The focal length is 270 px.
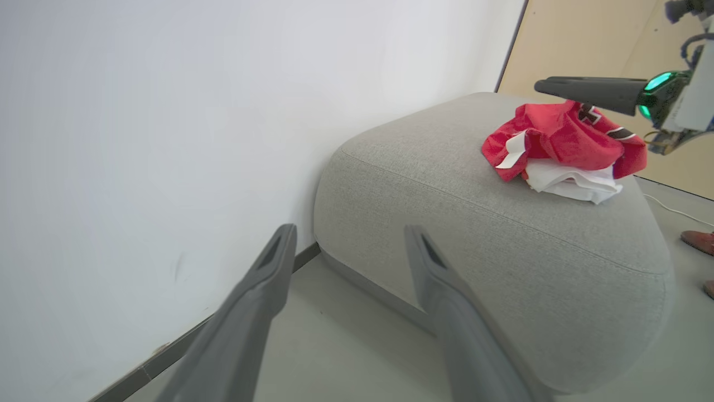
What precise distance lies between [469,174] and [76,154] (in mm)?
475

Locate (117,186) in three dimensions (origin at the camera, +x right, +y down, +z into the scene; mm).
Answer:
(-271, -8, 298)

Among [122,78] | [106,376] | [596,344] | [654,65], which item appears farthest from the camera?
[654,65]

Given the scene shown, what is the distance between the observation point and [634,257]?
307 mm

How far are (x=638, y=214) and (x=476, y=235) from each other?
0.728 ft

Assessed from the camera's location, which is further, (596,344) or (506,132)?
(506,132)

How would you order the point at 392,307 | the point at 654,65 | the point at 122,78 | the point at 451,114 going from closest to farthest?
the point at 122,78, the point at 392,307, the point at 451,114, the point at 654,65

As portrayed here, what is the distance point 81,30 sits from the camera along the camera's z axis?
0.735 feet

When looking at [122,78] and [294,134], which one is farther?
[294,134]

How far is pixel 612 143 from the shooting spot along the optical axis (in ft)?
1.056

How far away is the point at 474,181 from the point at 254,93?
34.4 cm

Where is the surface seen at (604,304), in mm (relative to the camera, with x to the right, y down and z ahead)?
(294, 131, 308)

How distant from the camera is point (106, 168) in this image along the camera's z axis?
0.284 metres

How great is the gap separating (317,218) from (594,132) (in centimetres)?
46.1

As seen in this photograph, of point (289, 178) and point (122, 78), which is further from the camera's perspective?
point (289, 178)

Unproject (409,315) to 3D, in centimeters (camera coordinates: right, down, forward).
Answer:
(10.7, 24.7, 54.6)

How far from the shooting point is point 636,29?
3.714ft

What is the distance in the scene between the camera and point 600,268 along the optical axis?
0.311 metres

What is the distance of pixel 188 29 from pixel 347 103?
317mm

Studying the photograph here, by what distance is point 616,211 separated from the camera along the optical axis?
0.348m

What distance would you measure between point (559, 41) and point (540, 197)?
1.430 meters

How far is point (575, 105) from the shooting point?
1.075ft

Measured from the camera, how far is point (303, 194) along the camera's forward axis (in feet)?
1.890
